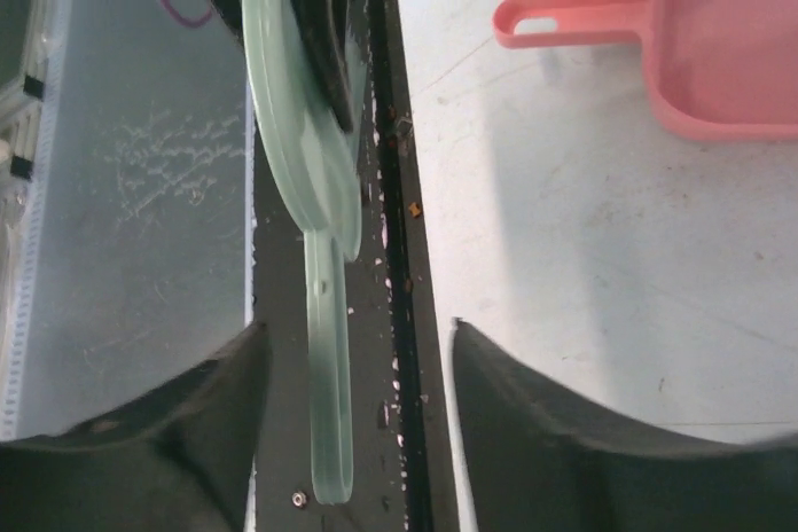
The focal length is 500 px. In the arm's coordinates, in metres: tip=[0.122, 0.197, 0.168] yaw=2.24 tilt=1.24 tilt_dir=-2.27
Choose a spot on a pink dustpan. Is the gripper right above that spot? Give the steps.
Pink dustpan: pixel (745, 57)
Where the gripper would land: (361, 331)
Error right in the picture ≈ 0.140 m
Error up in the picture ≈ 0.152 m
Picture right, in the arm's axes = (cos(yaw), sin(yaw)) = (cos(2.24), sin(2.24)) = (-0.620, 0.784)
Picture up, in the arm's axes = (-sin(yaw), cos(yaw)) = (-0.784, -0.620)
Move = error right × picture right + error up × picture up = 0.140 × (-0.620, 0.784) + 0.152 × (-0.784, -0.620) = (-0.206, 0.016) m
Goal = tip + move = (0.122, 0.197) + (-0.206, 0.016) = (-0.084, 0.213) m
Distance to move = √((-0.206)² + 0.016²) = 0.207 m
Lined up (within 0.02 m)? 0.207 ≥ 0.02, so no
